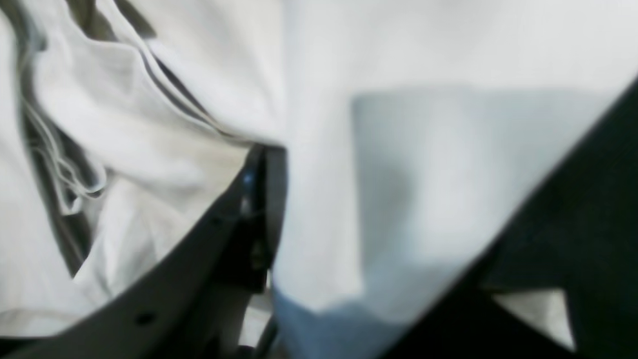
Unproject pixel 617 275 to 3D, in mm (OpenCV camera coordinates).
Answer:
(113, 36, 135)

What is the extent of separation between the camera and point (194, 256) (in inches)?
2.76

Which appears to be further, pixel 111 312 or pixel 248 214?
pixel 248 214

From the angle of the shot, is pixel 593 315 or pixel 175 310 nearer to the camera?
pixel 175 310

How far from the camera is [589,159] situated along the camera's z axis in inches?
4.93

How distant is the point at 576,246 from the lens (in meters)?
0.14

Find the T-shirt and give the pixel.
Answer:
(441, 123)

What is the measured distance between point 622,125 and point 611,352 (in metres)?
0.09

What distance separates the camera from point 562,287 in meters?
0.14

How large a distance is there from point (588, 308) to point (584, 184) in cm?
5.1

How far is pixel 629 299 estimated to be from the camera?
0.14 meters

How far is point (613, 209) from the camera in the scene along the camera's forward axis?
0.427 feet

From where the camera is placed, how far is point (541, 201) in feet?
0.43

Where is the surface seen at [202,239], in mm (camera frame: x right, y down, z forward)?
(-25, 13, 75)

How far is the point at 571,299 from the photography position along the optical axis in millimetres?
138

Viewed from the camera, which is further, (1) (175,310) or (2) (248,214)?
(2) (248,214)

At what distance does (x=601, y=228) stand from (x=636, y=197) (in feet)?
0.05
